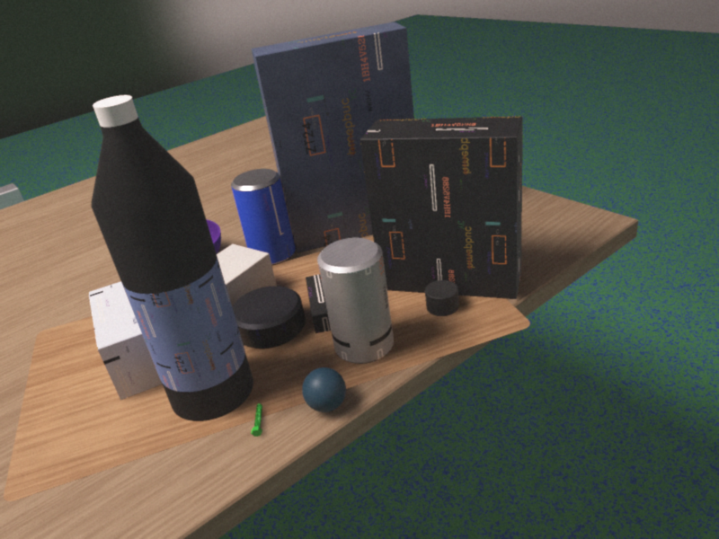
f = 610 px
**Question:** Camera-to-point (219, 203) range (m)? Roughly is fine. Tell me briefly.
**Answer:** From the lens, point (219, 203) is about 1.06m away.

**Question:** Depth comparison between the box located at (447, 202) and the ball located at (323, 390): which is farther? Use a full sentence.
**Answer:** Comparing the ball located at (323, 390) and the box located at (447, 202), the more distant object is the box.

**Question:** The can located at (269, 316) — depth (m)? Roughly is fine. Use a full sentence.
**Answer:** The camera is separated from the can located at (269, 316) by 0.69m.

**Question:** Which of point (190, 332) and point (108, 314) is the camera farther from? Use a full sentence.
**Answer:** Of point (190, 332) and point (108, 314), the one sitting further away is point (108, 314).

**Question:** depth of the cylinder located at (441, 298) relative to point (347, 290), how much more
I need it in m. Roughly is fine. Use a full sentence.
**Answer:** Seen from the camera, the cylinder located at (441, 298) lies further off than point (347, 290) by about 0.09m.

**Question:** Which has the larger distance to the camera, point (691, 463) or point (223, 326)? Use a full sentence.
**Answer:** Checking point (691, 463) against point (223, 326), the farther from the camera turns out to be point (691, 463).

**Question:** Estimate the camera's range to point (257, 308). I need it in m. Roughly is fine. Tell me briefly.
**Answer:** The range from the camera to point (257, 308) is 0.71m.

